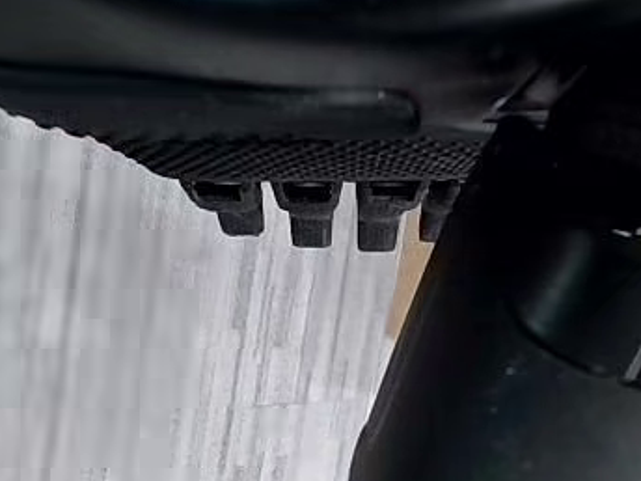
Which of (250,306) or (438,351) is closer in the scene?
(438,351)

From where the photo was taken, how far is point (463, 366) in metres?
0.063

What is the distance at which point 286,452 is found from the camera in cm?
97.2

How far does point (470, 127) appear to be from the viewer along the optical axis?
0.067 m

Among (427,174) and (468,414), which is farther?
(427,174)

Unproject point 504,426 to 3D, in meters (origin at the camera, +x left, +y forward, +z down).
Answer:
(-0.021, 0.061, 0.021)

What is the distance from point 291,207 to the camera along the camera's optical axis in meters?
0.151

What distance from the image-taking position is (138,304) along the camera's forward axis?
0.742 meters

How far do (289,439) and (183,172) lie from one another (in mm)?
936

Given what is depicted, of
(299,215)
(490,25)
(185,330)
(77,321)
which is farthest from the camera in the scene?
(185,330)

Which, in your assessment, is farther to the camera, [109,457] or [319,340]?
[319,340]

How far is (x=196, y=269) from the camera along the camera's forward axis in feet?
2.658

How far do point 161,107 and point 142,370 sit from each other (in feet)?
2.460

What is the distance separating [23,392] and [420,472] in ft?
2.245

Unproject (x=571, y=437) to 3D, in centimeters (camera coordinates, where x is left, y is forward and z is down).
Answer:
(-2.7, 5.9, 2.2)

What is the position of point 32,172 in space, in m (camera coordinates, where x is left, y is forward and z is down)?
(0.306, 0.625, -0.070)

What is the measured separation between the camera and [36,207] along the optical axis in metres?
0.632

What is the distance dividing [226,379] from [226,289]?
0.141 metres

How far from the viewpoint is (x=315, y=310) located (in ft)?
3.281

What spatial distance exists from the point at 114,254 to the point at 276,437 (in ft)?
1.446

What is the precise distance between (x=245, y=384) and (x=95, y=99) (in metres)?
0.872

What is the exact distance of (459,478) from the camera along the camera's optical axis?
0.065 meters

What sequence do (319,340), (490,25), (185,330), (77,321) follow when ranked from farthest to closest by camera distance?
(319,340) → (185,330) → (77,321) → (490,25)
